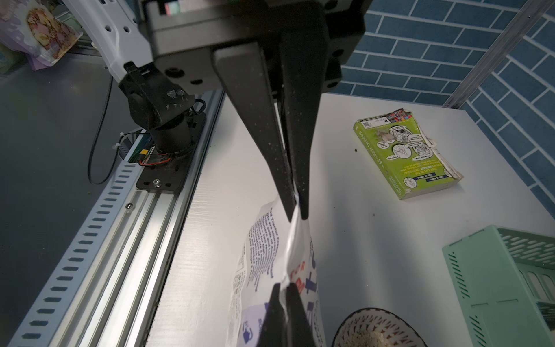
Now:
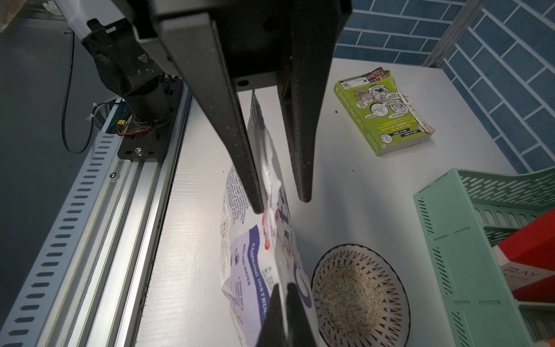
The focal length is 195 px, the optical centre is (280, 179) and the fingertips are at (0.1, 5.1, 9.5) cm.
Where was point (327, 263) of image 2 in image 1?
[347, 328]
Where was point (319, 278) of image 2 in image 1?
[338, 346]
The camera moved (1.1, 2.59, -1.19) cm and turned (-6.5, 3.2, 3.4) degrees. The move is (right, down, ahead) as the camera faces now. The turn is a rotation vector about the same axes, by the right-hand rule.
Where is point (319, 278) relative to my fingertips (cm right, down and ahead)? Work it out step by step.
Same point in image 1: (338, 346)
Lens distortion: small, but non-square pixels can throw off triangulation
Estimated depth ≈ 25.8 cm
Right of the camera ≈ 5.2 cm
Down from the camera ≈ 12.2 cm
From the fingertips = (right, down, depth) - fingertips = (5.2, 12.2, 25.8) - (0.1, 5.1, 9.5) = (5.1, 7.1, 16.3) cm
Between the fingers? no
